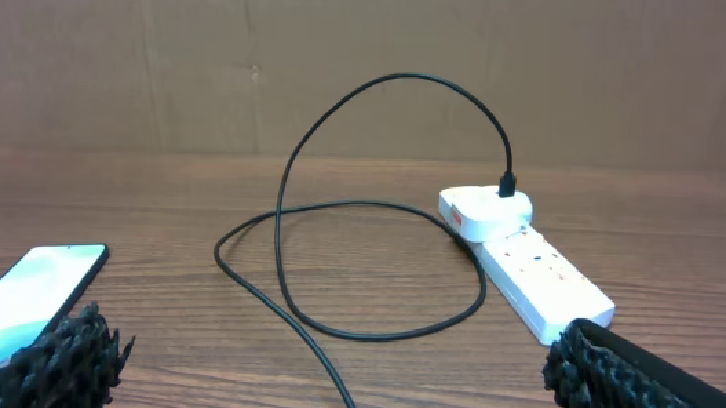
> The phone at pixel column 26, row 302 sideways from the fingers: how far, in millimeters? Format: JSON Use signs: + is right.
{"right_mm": -258}
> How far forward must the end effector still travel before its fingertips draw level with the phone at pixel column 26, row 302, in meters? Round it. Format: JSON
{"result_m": 0.21}
